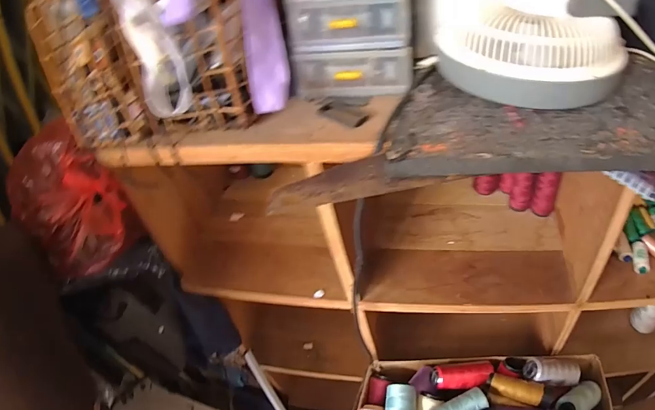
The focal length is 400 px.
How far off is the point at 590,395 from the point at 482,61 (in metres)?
0.60

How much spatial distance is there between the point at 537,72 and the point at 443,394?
1.822 feet

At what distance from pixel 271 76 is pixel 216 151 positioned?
0.369 ft

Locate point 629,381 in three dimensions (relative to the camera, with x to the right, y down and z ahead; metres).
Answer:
(0.795, 0.519, 0.803)

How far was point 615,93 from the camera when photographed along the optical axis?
0.29 m

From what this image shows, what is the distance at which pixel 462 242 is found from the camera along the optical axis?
62.3 cm

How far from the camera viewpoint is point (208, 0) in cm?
33.1

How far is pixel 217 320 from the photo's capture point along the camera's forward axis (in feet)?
2.46

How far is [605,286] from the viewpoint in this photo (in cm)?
49.5

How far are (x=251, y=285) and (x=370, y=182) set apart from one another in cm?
38.3

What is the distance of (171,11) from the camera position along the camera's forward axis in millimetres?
311

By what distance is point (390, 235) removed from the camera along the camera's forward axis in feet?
2.18

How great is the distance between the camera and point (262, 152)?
42.6cm

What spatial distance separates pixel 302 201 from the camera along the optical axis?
0.36m

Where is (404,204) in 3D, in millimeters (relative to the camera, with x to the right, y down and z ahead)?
(138, -1, 710)

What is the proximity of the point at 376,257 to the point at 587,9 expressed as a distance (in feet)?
1.57

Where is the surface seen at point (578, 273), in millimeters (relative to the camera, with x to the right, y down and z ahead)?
(346, 101, 478)
